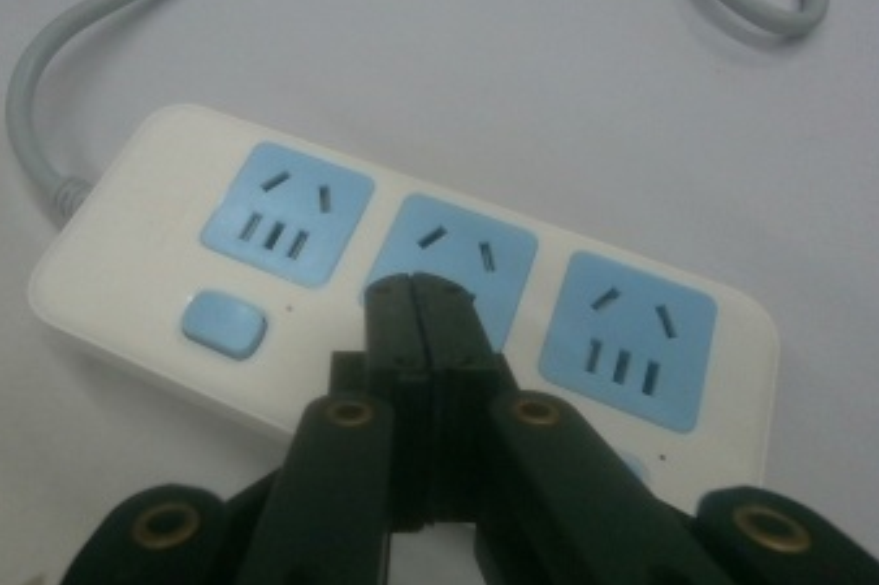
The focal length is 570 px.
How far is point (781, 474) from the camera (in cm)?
14.2
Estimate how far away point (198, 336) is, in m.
0.13
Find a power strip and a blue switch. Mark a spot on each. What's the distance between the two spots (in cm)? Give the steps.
Power strip: at (237, 230), depth ≈ 13.9 cm
Blue switch: at (222, 318), depth ≈ 12.7 cm
Difference in the image plane ≈ 2.1 cm
Depth difference = 13.9 − 12.7 = 1.2 cm
Total distance = √(difference in the image plane² + depth difference²) = √(2.1² + 1.2²) = 2.4 cm
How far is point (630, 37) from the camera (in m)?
0.21
